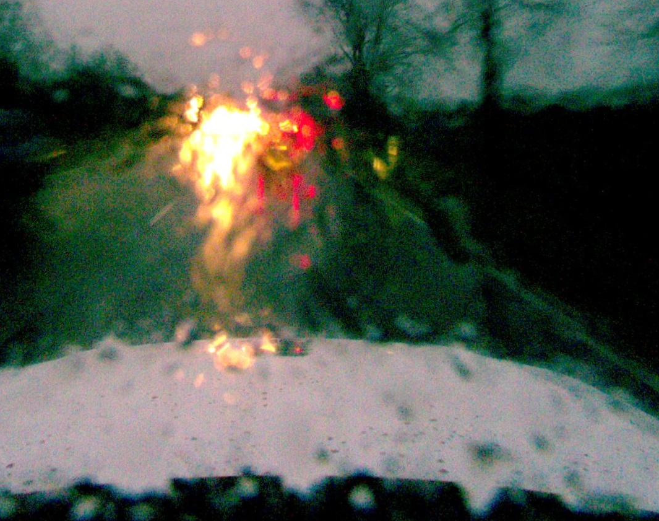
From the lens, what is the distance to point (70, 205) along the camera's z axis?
28.6 ft

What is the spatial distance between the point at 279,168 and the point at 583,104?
895cm

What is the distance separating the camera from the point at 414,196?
11425 mm

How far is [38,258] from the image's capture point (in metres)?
6.33

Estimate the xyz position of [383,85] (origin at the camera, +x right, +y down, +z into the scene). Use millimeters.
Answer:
(2591, -8177, 28275)

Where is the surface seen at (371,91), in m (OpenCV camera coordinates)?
(2.09, -8.22, 29.54)

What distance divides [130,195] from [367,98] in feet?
67.8

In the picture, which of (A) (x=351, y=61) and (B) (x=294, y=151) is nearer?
(B) (x=294, y=151)

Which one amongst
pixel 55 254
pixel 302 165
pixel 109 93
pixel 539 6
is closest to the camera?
pixel 55 254

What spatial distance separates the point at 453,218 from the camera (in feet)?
30.1

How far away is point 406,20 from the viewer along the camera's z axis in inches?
1082

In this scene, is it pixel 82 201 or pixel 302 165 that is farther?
pixel 302 165

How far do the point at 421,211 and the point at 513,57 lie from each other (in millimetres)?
7837

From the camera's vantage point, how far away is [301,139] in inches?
720

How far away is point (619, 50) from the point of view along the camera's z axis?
36.4ft

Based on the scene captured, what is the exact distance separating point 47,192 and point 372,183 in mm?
7506

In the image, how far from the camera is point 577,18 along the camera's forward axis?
39.6 feet

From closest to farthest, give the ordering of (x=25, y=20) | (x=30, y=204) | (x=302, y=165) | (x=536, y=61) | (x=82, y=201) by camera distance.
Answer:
1. (x=30, y=204)
2. (x=82, y=201)
3. (x=536, y=61)
4. (x=302, y=165)
5. (x=25, y=20)

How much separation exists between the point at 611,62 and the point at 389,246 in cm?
584

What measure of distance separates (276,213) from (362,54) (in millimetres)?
14282

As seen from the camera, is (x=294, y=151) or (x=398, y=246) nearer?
(x=398, y=246)

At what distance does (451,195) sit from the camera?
11236 mm

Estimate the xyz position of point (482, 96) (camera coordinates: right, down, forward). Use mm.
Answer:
(3515, -3715, 13899)
